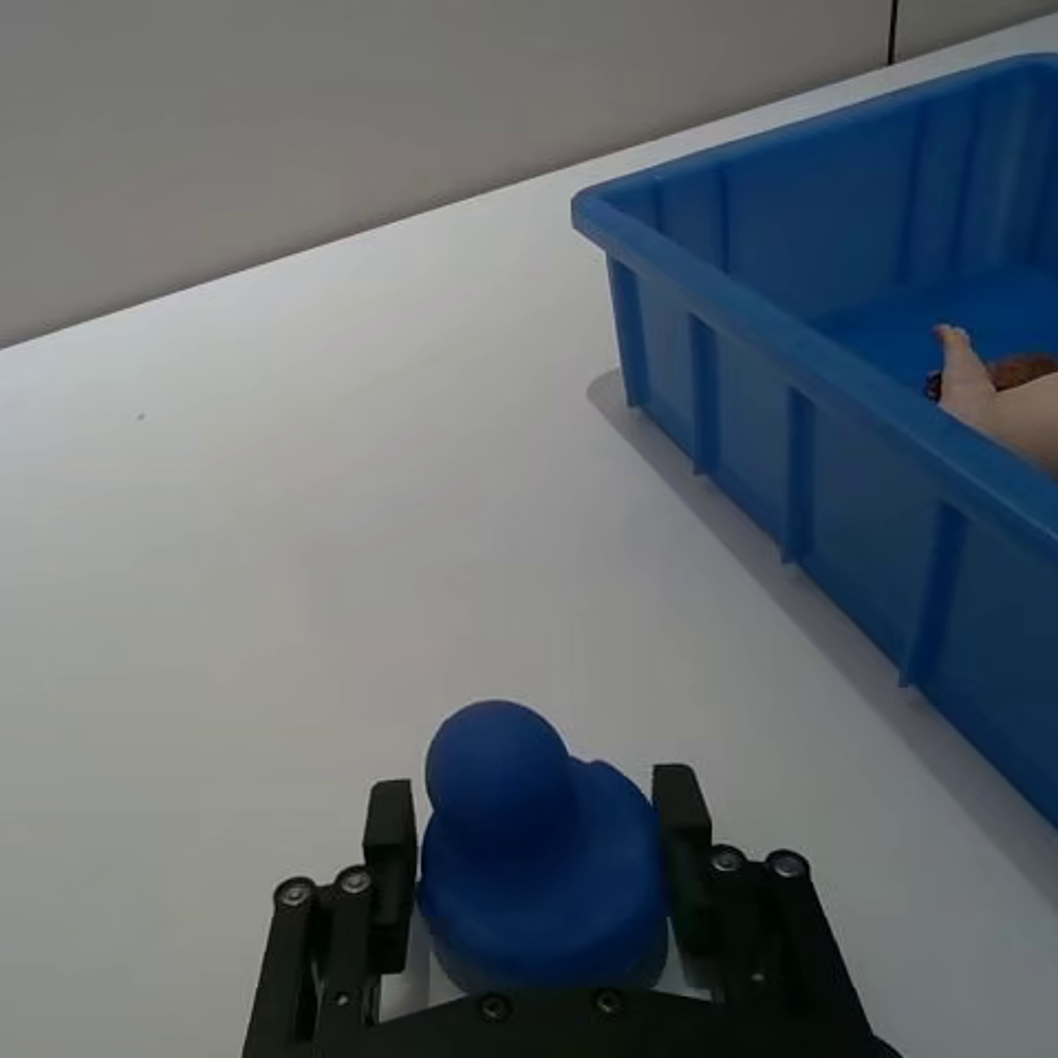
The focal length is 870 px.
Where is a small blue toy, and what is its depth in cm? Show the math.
Pixel: (527, 829)
Edge pixels: (425, 848), (658, 841)
Apparent size = √((658 − 425)² + (848 − 841)²) = 233 px
Physical size ≈ 4.2 cm
Depth = focal length × physical size ÷ apparent size = 870 × 4.2 ÷ 233 = 15.7 cm
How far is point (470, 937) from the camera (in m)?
0.149
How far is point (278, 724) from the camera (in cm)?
20.6
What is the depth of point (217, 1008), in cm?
15.6
